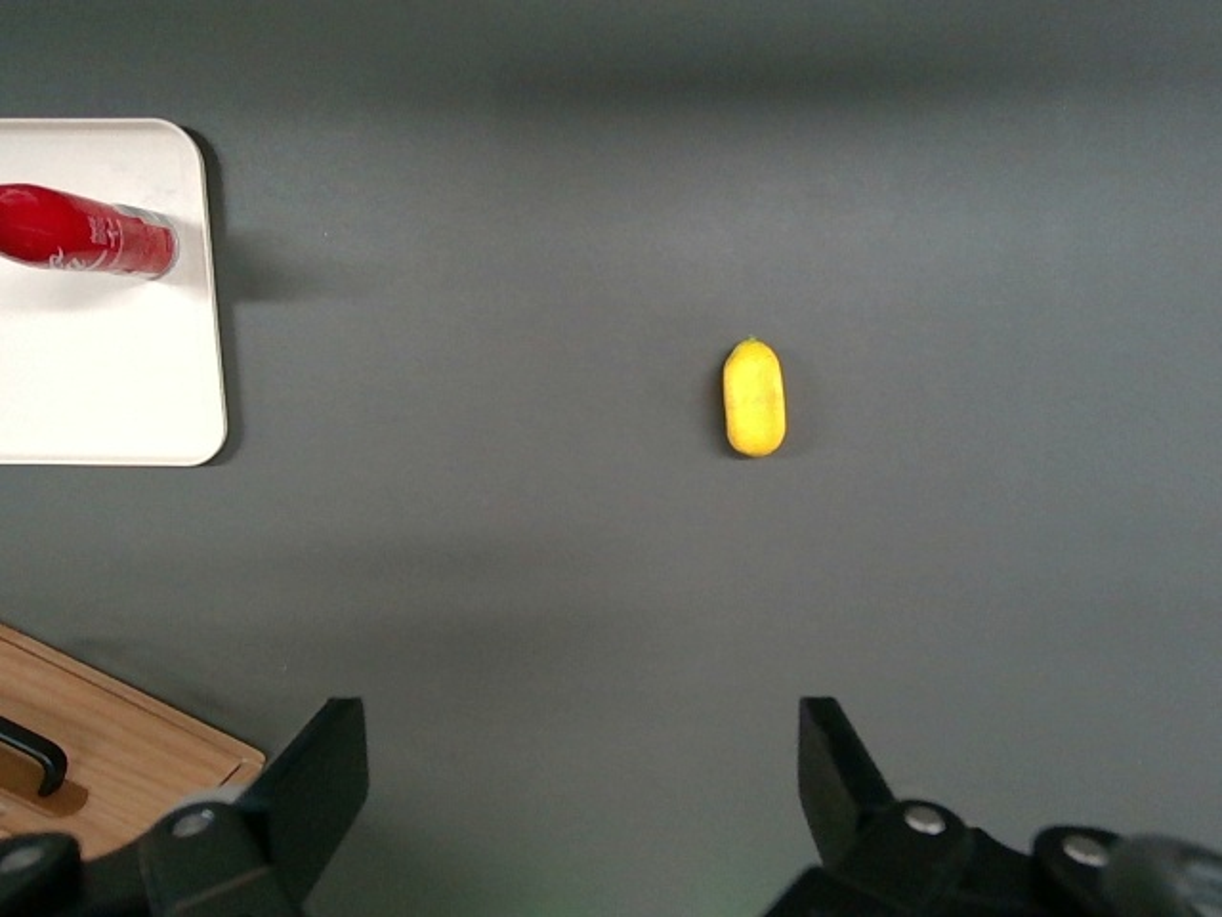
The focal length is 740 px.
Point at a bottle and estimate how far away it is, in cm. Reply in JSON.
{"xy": [58, 230], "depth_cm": 45.8}
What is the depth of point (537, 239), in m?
0.567
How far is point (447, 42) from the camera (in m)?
0.544
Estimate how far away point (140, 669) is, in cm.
63.7
